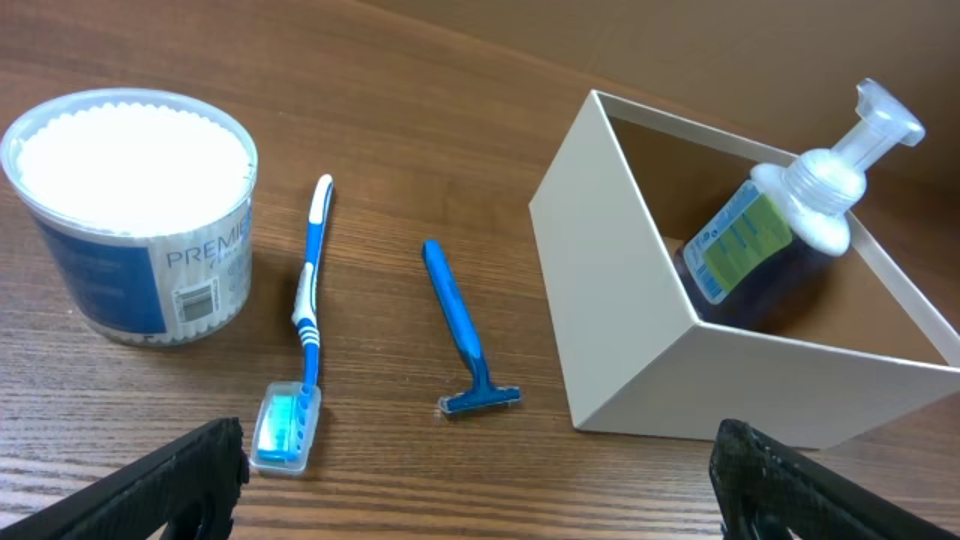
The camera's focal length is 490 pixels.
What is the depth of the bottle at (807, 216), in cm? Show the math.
Physical size ≈ 7.5 cm
Edge pixels: (765, 163), (839, 255)
Apparent size = √((839 − 765)² + (255 − 163)²) = 118 px
Depth = focal length × physical size / apparent size = 490 × 7.5 / 118 = 31.1 cm
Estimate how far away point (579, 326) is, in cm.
27.7
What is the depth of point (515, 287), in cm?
32.0
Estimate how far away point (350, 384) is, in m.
0.24
